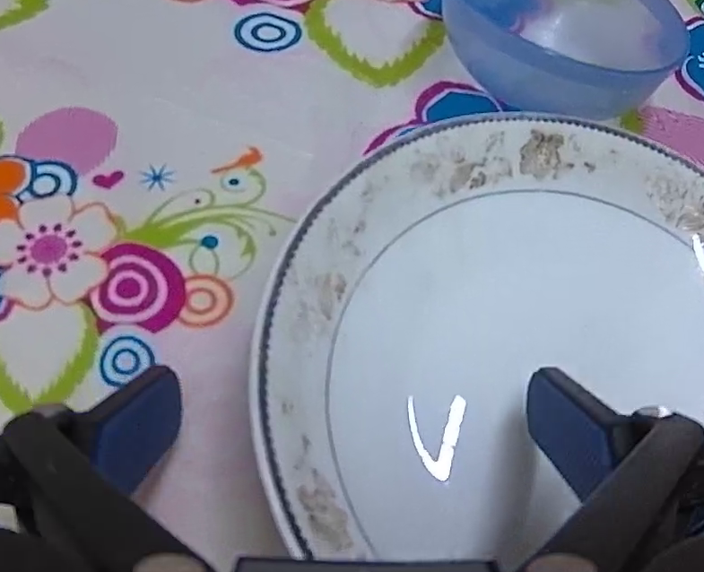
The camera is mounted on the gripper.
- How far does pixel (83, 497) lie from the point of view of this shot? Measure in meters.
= 0.077
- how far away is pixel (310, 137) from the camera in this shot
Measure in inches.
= 8.7
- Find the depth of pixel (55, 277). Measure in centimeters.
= 17.7
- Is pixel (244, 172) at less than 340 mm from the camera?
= yes
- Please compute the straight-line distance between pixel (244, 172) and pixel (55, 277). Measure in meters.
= 0.068
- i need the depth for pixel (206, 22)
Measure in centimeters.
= 24.9
